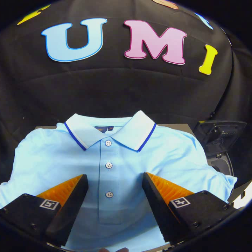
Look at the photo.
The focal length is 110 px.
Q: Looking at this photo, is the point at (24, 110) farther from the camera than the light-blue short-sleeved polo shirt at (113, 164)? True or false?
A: True.
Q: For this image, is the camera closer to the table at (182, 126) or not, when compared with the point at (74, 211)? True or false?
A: False.
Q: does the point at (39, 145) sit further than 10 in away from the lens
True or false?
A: False.
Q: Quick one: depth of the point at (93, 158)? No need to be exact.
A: Approximately 0.15 m.
